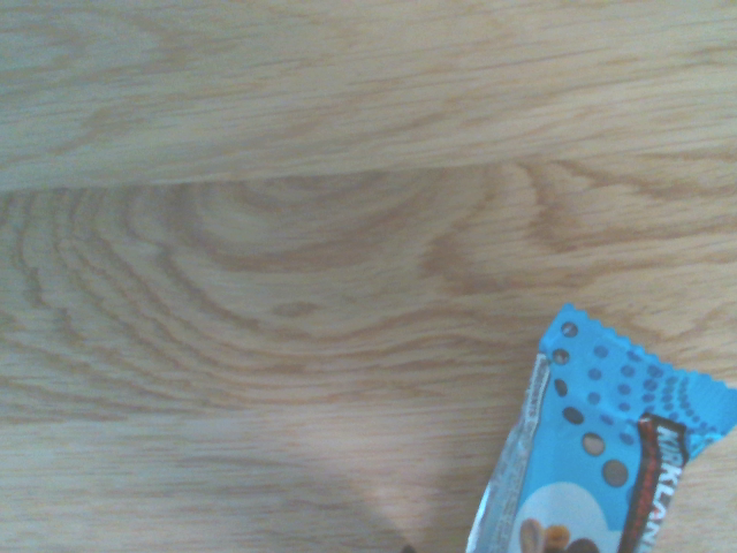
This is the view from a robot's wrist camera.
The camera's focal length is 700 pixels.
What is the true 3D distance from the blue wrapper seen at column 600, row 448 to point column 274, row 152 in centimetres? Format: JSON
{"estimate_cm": 9.1}
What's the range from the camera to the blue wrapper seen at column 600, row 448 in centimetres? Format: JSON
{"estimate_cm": 13.1}
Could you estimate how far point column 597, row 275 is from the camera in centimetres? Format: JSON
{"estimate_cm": 15.3}
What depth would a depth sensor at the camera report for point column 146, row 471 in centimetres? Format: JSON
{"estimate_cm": 14.9}
